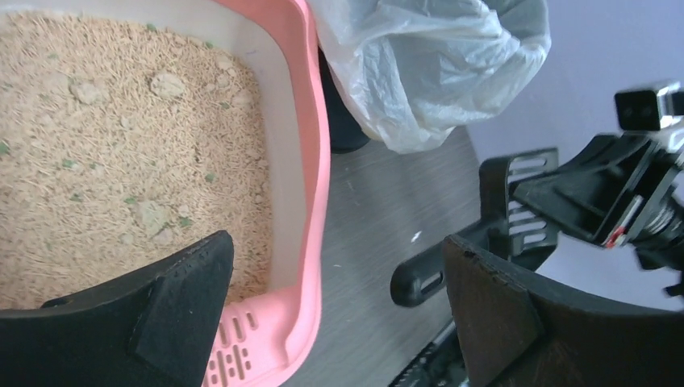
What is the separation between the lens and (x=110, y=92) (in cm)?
30.9

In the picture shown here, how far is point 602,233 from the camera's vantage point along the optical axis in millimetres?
286

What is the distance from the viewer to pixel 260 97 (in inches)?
15.65

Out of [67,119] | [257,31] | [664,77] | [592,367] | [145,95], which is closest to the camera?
[592,367]

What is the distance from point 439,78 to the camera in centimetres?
29.2

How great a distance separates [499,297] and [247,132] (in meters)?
0.34

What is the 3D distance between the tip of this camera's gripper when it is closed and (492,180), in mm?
142

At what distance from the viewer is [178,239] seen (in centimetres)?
32.4

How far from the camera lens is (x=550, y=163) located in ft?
0.96

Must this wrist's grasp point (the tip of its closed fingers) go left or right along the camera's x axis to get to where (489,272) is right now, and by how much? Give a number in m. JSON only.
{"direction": "right", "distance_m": 0.045}

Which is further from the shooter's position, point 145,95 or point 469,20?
point 145,95

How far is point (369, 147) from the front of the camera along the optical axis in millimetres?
537

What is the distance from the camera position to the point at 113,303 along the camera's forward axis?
72mm

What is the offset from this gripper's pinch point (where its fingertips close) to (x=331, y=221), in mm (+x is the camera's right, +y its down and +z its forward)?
(-11, 16, 313)

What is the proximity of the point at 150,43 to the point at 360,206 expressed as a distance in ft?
1.04

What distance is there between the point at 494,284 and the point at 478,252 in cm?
1.7

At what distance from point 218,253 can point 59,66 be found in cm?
27.8

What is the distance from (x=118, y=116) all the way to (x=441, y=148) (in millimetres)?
529

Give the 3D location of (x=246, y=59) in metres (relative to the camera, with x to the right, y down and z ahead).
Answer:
(-0.107, -0.153, 0.388)

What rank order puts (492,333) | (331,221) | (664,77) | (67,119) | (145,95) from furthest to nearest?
1. (664,77)
2. (331,221)
3. (145,95)
4. (67,119)
5. (492,333)

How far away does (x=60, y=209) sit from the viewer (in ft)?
0.89

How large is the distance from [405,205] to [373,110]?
0.28 metres

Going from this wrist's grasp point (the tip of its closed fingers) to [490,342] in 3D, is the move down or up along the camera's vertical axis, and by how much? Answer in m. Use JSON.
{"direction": "down", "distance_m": 0.024}

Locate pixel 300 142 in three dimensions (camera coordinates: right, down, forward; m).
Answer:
(-0.042, -0.054, 0.354)

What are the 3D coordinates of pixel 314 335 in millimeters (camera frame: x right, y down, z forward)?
(-25, 127, 314)

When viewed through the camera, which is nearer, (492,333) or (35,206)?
(492,333)

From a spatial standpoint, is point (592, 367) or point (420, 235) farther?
point (420, 235)
